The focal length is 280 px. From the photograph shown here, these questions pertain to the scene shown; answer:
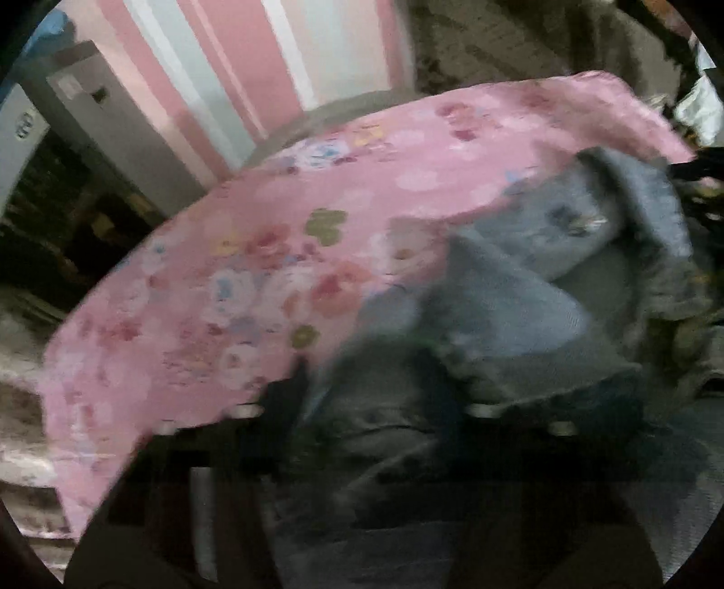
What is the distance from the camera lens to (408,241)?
0.157 m

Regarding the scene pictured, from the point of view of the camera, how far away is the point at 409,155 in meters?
0.187

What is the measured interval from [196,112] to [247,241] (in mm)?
551

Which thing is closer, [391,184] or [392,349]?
[392,349]

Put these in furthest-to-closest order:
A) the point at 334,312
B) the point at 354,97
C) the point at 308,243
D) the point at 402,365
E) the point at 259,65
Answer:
the point at 354,97 → the point at 259,65 → the point at 308,243 → the point at 334,312 → the point at 402,365

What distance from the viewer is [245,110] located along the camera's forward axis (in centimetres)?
52.1

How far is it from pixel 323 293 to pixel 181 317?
10.8 centimetres

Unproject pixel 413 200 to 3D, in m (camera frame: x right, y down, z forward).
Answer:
(0.033, -0.057, 0.169)

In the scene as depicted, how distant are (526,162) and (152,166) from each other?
2.245ft

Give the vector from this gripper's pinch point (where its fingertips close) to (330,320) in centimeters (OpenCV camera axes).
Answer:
(-1.6, -1.9, 1.6)

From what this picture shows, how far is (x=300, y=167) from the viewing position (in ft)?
0.658

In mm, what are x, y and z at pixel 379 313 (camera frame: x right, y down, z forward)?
(9, 11, 141)

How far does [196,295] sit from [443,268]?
16.2 cm

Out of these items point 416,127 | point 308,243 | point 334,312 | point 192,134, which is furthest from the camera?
point 192,134

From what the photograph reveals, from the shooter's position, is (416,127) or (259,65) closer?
(416,127)

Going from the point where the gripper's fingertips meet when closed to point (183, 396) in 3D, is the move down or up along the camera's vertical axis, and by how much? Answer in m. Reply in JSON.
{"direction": "down", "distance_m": 0.032}

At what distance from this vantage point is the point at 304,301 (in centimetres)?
15.4

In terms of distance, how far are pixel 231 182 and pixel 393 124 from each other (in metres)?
0.148

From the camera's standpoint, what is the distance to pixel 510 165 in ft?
0.558

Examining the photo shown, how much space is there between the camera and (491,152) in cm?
17.7

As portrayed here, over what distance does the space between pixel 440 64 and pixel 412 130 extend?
1.756ft

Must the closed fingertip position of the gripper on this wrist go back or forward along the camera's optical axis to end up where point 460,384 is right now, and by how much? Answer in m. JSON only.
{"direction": "back", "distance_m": 0.040}

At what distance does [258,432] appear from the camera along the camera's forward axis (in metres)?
0.071

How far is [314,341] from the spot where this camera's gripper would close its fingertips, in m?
0.029

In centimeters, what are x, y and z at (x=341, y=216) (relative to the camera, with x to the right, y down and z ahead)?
(-1.3, -4.7, 17.3)

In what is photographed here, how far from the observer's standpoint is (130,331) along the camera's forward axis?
0.565 ft

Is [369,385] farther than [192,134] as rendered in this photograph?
No
